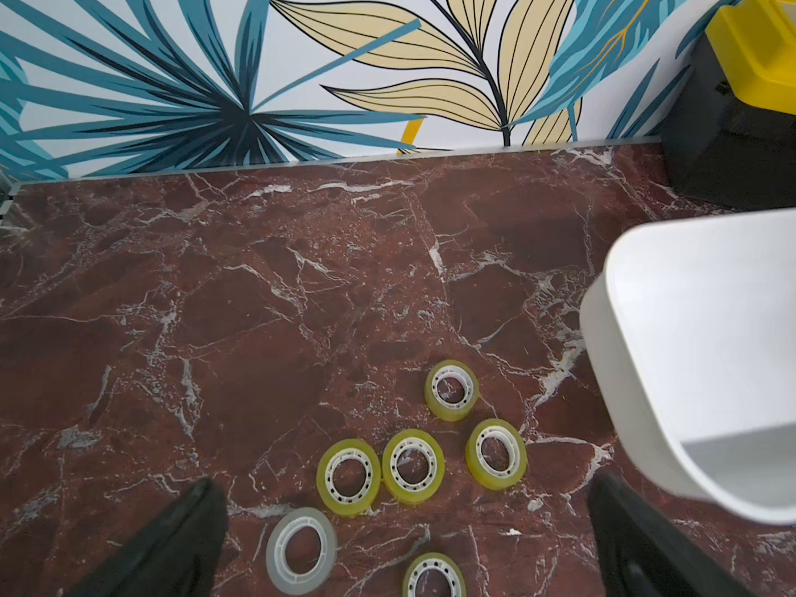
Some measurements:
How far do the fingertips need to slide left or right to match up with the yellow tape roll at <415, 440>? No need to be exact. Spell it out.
right one centimetre

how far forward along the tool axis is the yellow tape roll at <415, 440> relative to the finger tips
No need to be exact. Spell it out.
fifteen centimetres

